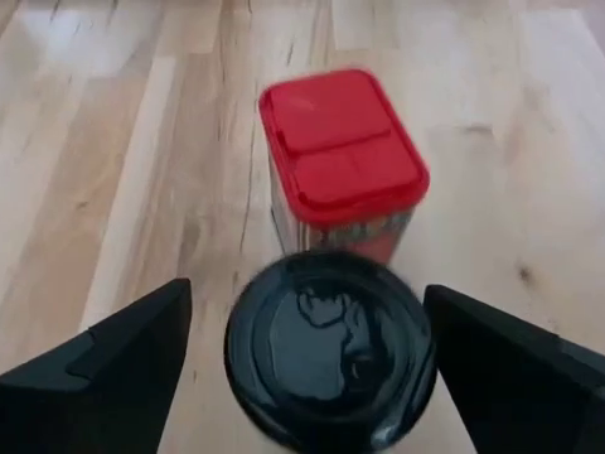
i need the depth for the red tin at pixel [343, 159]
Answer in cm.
13.9 cm
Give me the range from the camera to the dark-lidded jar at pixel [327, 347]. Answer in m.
0.083 m
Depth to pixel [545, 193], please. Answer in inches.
9.1 in
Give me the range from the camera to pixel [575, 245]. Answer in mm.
216 mm
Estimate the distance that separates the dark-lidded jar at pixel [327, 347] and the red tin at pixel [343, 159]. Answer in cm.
7.4 cm
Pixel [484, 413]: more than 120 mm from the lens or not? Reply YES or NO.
NO
